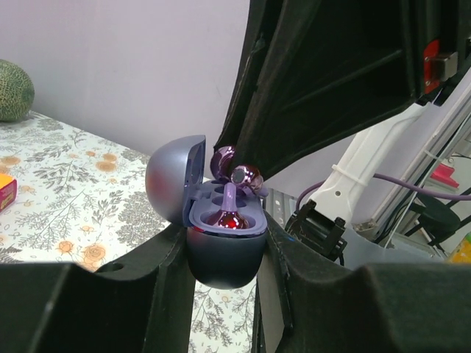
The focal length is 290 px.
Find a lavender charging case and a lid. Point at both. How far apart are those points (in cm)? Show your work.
Lavender charging case: pixel (224, 257), depth ≈ 8.9 cm
Lid: pixel (175, 165), depth ≈ 8.7 cm
Offset across the image ≈ 3.2 cm
Depth offset = 8.9 - 8.7 = 0.2 cm
Total distance = sqrt(offset across the image^2 + depth offset^2) = sqrt(3.2^2 + 0.2^2) = 3.2 cm
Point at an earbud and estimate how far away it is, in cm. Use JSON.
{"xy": [228, 218], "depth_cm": 9.4}
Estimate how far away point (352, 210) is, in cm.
40.3
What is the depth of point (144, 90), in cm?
67.6
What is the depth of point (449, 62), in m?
0.107
